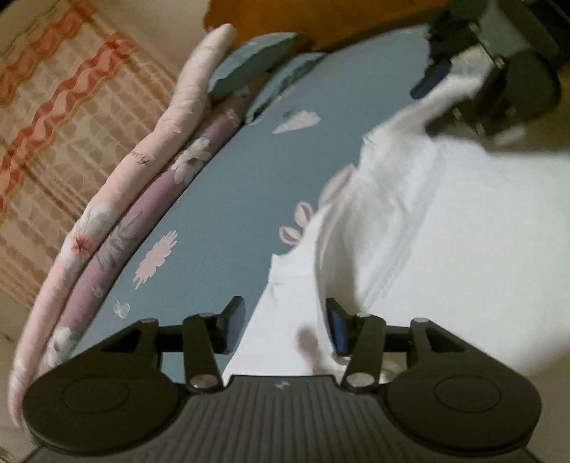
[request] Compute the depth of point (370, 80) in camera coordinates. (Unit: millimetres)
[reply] 420 millimetres.
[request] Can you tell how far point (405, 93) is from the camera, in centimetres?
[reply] 31.3 centimetres.
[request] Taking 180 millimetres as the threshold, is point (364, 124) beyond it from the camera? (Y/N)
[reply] Y.
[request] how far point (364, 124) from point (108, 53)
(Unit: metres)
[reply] 2.354 metres.
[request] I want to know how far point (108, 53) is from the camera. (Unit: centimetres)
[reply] 142.3 centimetres.
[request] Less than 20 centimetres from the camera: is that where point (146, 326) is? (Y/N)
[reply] Y.
